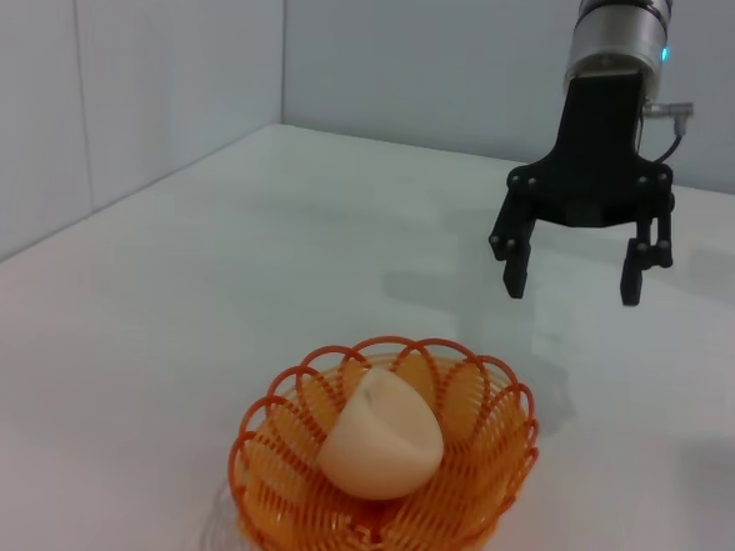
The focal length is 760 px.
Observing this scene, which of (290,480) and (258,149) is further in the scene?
(258,149)

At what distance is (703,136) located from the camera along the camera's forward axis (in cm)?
86.3

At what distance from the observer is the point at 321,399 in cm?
41.0

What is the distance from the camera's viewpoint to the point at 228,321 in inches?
20.95

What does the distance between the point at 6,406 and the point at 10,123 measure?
0.759 ft

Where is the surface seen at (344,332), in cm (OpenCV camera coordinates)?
(-1.6, 4.0, 53.0)

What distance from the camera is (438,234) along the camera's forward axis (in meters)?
0.71

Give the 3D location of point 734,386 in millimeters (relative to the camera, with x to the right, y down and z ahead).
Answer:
(241, 73, 506)

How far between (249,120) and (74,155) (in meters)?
0.31

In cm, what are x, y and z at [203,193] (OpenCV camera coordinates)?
(-16.3, -8.2, 75.7)

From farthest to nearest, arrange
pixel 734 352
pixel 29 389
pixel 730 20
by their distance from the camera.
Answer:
pixel 730 20
pixel 734 352
pixel 29 389

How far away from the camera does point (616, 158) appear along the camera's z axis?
1.444ft

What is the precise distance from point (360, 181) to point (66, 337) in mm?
403

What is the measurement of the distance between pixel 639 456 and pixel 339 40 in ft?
2.16

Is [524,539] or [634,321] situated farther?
[634,321]

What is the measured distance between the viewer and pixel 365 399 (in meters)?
0.36

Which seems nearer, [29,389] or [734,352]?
[29,389]

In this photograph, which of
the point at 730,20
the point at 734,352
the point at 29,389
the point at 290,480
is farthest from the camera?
the point at 730,20

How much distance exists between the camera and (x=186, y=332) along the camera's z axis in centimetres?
51.4

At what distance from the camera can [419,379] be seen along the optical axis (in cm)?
43.4

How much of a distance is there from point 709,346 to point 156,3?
545 millimetres

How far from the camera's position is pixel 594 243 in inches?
28.18

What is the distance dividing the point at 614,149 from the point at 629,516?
203 millimetres
